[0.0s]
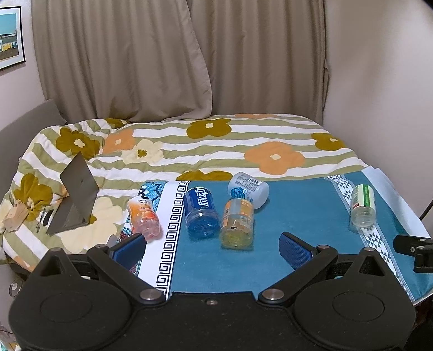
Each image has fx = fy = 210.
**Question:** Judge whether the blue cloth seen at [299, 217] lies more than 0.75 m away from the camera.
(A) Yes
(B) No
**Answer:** B

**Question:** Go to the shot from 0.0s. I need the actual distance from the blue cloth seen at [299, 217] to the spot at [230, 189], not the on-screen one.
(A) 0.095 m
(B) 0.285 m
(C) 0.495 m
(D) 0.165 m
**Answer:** D

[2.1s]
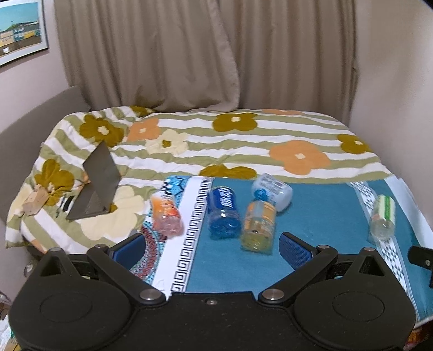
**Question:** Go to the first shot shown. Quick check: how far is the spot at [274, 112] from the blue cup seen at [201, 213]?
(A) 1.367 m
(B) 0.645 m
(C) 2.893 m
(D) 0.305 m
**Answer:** A

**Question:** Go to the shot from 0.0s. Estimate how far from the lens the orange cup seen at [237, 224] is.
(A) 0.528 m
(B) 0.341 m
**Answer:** B

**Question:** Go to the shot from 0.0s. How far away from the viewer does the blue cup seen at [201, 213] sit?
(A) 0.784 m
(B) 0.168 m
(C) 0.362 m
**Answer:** C

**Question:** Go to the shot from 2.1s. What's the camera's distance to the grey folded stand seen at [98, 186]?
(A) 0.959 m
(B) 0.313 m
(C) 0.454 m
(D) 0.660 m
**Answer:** D

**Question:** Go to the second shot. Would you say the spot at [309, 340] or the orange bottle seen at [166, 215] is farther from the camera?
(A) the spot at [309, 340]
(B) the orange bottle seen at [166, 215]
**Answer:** B

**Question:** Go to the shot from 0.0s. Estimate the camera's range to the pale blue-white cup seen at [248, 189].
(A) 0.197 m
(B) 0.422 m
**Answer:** B

